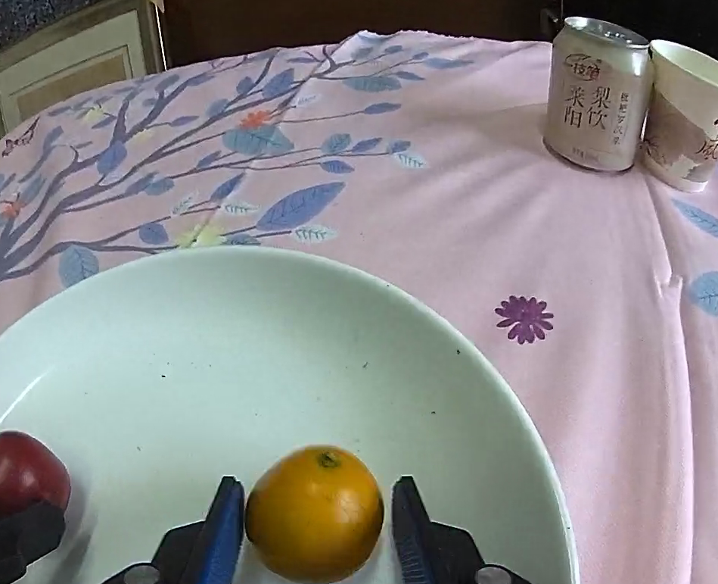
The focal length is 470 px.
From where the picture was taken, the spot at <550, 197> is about 25 centimetres away.
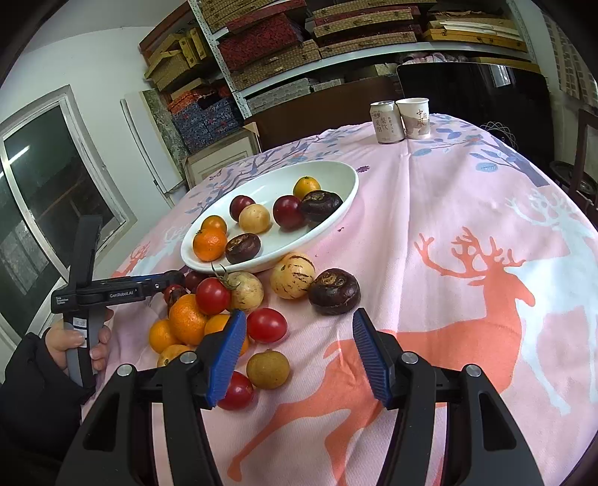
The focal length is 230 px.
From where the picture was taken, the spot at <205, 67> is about 113 centimetres away.
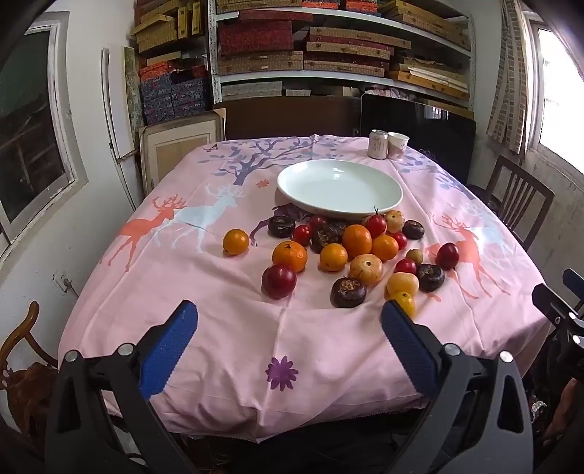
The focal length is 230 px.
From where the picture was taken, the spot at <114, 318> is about 21 centimetres away.
